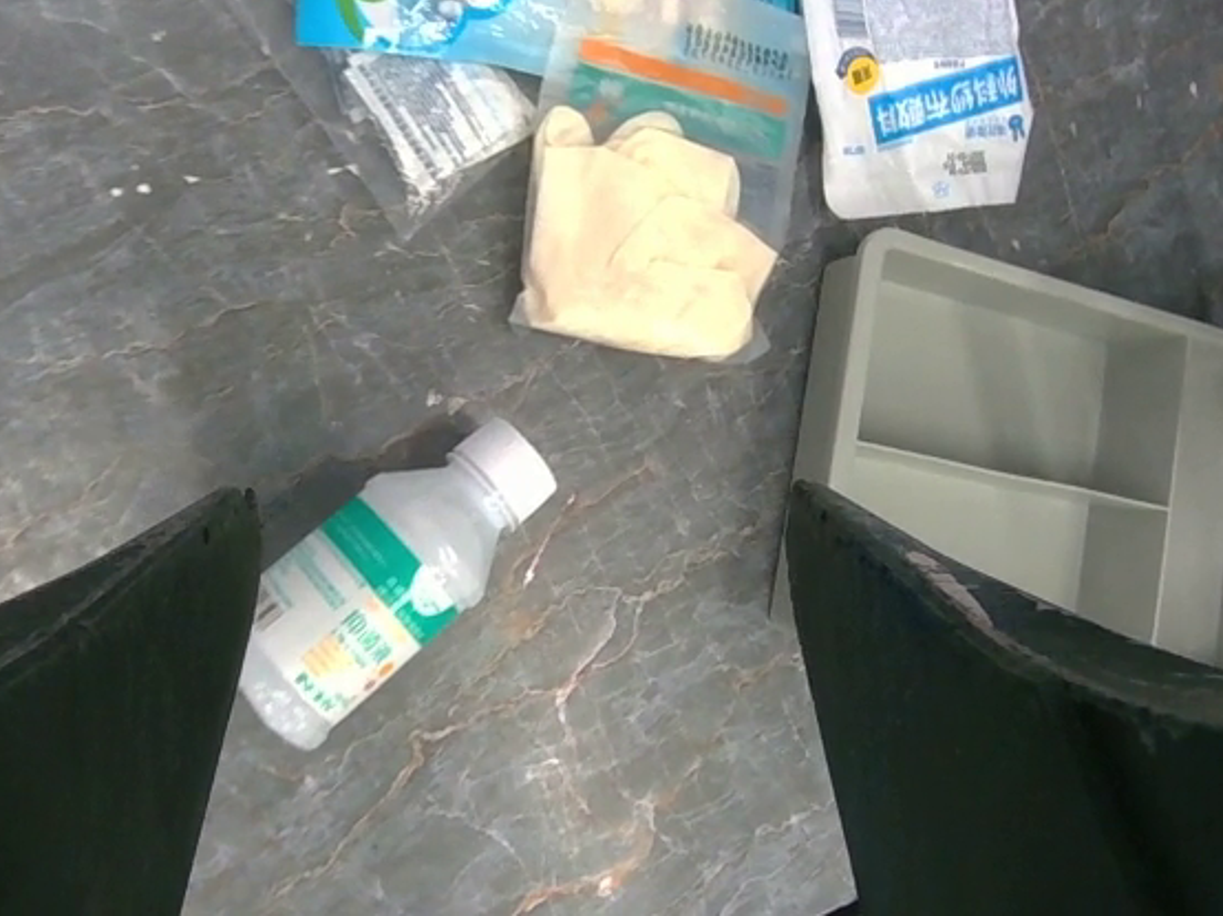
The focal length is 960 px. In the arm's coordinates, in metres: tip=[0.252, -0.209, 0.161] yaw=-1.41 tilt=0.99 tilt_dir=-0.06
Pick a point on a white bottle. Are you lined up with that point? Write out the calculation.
White bottle: at (369, 586)
Spot straight below the gripper: (390, 488)
Gap right in the picture ≈ -0.007 m
Gap up in the picture ≈ -0.024 m
Picture right, in the arm's axes = (cos(yaw), sin(yaw)) = (cos(-1.41), sin(-1.41)) = (0.160, -0.987)
Picture up, in the arm's axes = (-sin(yaw), cos(yaw)) = (0.987, 0.160)
Move = gap right * picture right + gap up * picture up = -0.007 * (0.160, -0.987) + (-0.024) * (0.987, 0.160) = (-0.025, 0.003) m
Goal = tip + move = (0.252, -0.209) + (-0.025, 0.003) = (0.227, -0.206) m
Length of the move = sqrt((-0.025)^2 + 0.003^2) = 0.025 m
Lined up (within 0.02 m)? 0.025 >= 0.02, so no
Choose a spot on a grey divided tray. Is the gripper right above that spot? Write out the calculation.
Grey divided tray: at (1034, 418)
Spot straight below the gripper: (390, 488)
Gap right in the picture ≈ 0.259 m
Gap up in the picture ≈ 0.022 m
Picture right, in the arm's axes = (cos(yaw), sin(yaw)) = (cos(-1.41), sin(-1.41)) = (0.160, -0.987)
Picture up, in the arm's axes = (-sin(yaw), cos(yaw)) = (0.987, 0.160)
Move = gap right * picture right + gap up * picture up = 0.259 * (0.160, -0.987) + 0.022 * (0.987, 0.160) = (0.063, -0.252) m
Goal = tip + move = (0.252, -0.209) + (0.063, -0.252) = (0.315, -0.461) m
Length of the move = sqrt(0.063^2 + (-0.252)^2) = 0.260 m
Lined up (within 0.02 m)? 0.260 >= 0.02, so no
